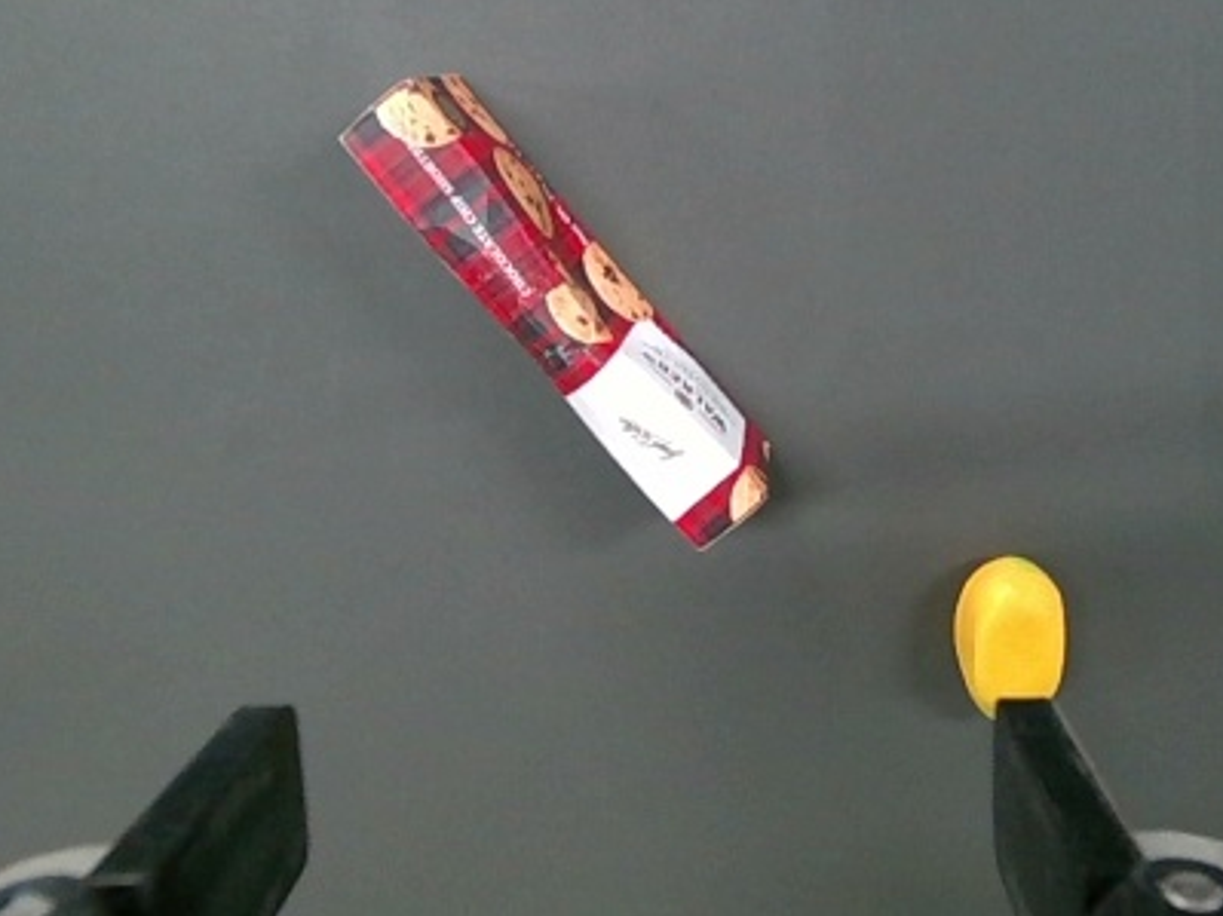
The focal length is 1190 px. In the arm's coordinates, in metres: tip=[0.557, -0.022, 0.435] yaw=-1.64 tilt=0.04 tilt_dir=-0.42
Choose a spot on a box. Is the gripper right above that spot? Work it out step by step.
Box: at (562, 310)
Going straight down, the gripper lands at: (685, 318)
Offset right in the picture ≈ -0.050 m
Offset up in the picture ≈ 0.015 m
Picture right, in the arm's axes = (cos(yaw), sin(yaw)) = (cos(-1.64), sin(-1.64)) = (-0.069, -0.998)
Picture up, in the arm's axes = (-sin(yaw), cos(yaw)) = (0.998, -0.069)
Move = offset right × picture right + offset up × picture up = -0.050 × (-0.069, -0.998) + 0.015 × (0.998, -0.069) = (0.018, 0.049) m
New position = tip + move = (0.557, -0.022) + (0.018, 0.049) = (0.575, 0.027) m
Length of the move = √(0.018² + 0.049²) = 0.052 m
Lined up (within 0.02 m)? 0.052 ≥ 0.02, so no
